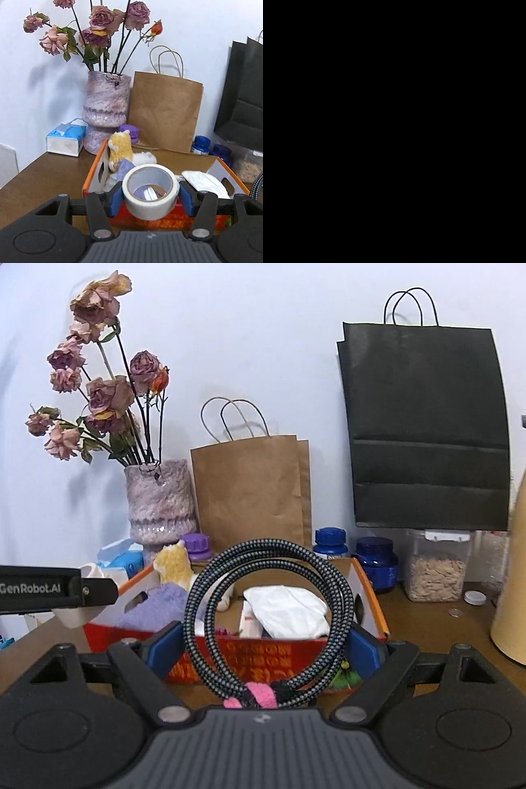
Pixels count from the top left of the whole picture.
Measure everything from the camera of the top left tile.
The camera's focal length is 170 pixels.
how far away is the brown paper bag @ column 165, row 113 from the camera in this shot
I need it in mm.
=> 463 mm
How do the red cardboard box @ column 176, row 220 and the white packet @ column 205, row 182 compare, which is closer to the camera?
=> The red cardboard box
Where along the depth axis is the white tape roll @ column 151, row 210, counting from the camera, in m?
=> 0.121 m
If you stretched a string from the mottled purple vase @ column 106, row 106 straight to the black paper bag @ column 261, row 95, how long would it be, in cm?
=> 43.6 cm
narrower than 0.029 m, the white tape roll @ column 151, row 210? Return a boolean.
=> False
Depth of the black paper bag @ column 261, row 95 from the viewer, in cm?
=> 39.5 cm
